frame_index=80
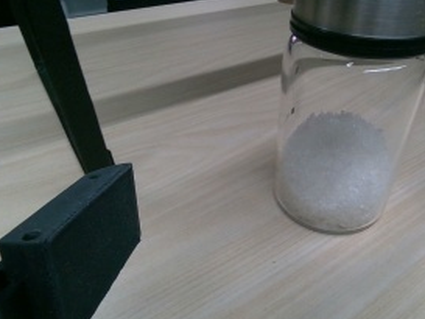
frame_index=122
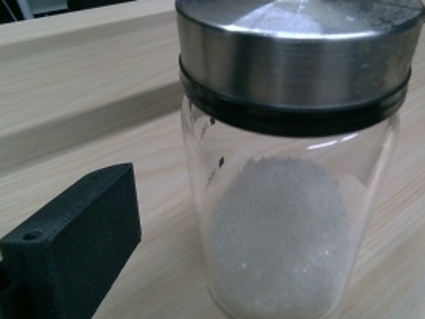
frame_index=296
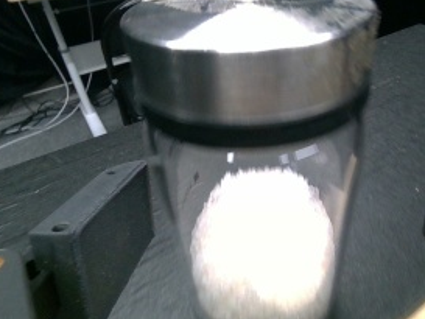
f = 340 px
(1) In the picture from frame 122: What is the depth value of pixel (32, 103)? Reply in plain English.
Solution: Close to 26 centimeters.
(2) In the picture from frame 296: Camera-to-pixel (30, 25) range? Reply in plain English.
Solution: 184 centimeters.
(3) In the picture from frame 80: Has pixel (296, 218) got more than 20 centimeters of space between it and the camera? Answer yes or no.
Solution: no
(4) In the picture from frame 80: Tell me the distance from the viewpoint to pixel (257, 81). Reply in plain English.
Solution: The depth is 30 centimeters.
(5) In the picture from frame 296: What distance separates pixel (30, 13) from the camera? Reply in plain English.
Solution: Estimated at 181 centimeters.
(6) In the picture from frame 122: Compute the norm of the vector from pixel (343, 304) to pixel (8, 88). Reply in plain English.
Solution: Roughly 28 centimeters.
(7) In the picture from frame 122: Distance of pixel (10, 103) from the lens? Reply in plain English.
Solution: I'd estimate 26 centimeters.
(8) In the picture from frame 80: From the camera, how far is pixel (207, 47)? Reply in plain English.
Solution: 37 centimeters from the camera.
